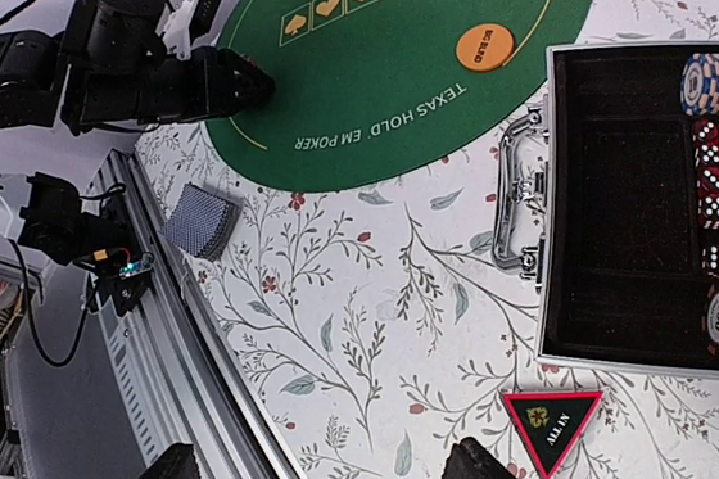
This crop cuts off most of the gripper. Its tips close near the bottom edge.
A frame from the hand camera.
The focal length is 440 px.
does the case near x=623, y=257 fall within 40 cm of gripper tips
yep
